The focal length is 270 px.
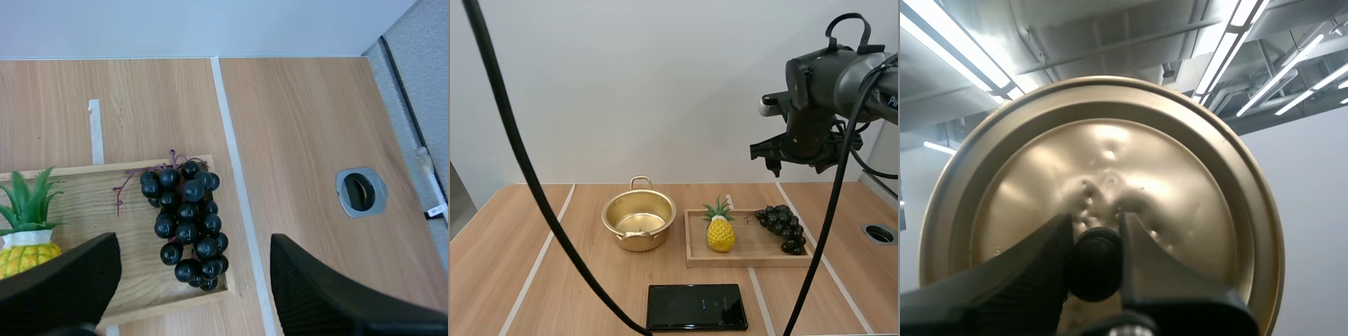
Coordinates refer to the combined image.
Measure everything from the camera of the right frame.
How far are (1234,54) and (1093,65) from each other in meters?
1.275

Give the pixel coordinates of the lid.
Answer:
(1110, 160)

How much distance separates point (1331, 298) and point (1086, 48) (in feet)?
6.901

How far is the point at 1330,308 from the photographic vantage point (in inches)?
18.71

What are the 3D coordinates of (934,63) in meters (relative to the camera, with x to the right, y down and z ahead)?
(-1.373, -0.735, 1.903)

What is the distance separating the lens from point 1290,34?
357.6cm

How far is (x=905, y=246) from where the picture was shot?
518 millimetres

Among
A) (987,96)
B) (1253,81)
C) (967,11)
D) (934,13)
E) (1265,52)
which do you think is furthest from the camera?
(1253,81)

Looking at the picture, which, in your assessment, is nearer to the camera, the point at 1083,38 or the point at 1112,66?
the point at 1083,38

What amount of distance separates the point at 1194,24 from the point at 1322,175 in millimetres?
1940

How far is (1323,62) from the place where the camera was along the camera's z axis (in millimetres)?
4522

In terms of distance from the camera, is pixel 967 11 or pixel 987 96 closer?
pixel 967 11

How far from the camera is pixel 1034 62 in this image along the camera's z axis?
2131 millimetres

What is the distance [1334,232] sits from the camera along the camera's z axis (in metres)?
0.490

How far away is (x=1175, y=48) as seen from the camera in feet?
7.787

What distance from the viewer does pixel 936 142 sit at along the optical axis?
3318 millimetres

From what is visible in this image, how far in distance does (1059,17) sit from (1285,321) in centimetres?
195.4

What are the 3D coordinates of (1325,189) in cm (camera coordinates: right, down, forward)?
(36.6, 4.1, 50.0)
